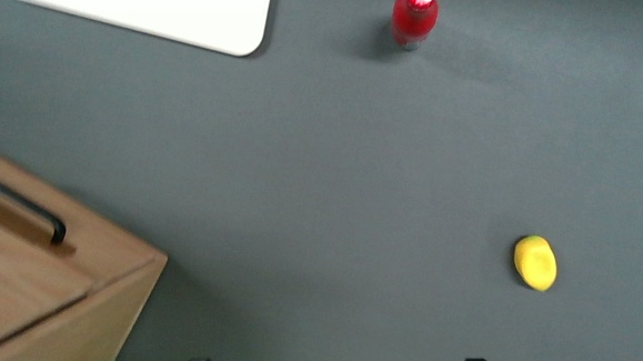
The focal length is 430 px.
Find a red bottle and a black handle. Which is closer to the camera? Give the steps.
Red bottle: at (413, 13), depth ≈ 44.6 cm
Black handle: at (39, 210), depth ≈ 53.2 cm
Comparison: 44.6 < 53.2
Closer: red bottle
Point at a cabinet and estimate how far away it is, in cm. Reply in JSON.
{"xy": [61, 318], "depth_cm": 45.9}
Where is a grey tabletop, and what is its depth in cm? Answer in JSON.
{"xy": [367, 208], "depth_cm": 65.5}
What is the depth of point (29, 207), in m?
0.529
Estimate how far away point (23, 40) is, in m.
0.617
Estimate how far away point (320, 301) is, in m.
0.694
